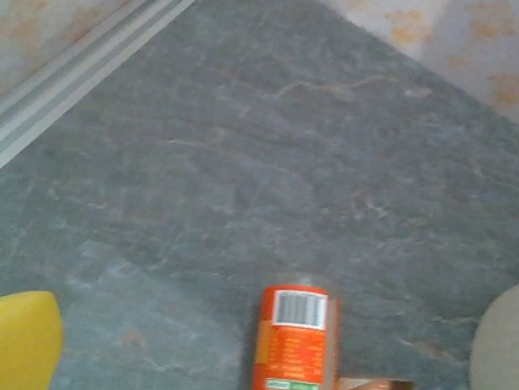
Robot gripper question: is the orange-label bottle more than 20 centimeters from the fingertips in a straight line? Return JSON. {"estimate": true}
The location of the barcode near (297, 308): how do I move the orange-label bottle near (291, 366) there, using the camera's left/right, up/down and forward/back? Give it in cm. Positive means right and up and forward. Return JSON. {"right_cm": 0.4, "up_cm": 3.1, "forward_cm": 1.8}
